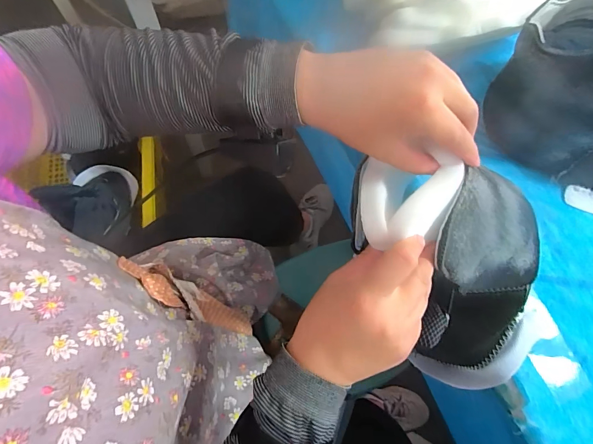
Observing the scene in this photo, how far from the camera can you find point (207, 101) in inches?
11.33

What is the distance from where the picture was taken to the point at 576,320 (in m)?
0.377

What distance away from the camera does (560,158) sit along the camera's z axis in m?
0.411

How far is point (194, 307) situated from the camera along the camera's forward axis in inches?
17.83

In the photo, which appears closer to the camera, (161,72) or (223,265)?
(161,72)

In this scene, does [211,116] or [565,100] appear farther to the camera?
[565,100]

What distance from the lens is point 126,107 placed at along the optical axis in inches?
12.15

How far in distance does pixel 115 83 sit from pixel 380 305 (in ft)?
0.920

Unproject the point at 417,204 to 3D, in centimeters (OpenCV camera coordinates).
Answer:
(9.2, -1.3, 26.6)

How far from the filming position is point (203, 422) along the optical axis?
39.6 cm

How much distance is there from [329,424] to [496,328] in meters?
0.204

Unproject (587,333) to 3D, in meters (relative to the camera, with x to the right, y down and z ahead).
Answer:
(0.310, 0.118, 0.373)

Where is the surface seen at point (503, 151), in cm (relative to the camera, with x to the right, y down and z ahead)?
(25.5, -8.7, 43.2)

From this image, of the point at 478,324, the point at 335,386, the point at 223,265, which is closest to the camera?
the point at 335,386

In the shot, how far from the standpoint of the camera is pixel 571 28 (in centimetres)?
41.9

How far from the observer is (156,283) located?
1.289 feet

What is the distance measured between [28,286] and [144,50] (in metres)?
0.200

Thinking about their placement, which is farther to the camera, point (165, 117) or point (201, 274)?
point (201, 274)

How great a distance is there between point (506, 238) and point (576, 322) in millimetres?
174

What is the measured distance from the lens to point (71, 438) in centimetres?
20.8

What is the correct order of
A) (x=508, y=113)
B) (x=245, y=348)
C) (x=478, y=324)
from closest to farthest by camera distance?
(x=478, y=324) < (x=508, y=113) < (x=245, y=348)

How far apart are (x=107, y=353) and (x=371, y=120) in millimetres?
251

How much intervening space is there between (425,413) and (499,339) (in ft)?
2.557
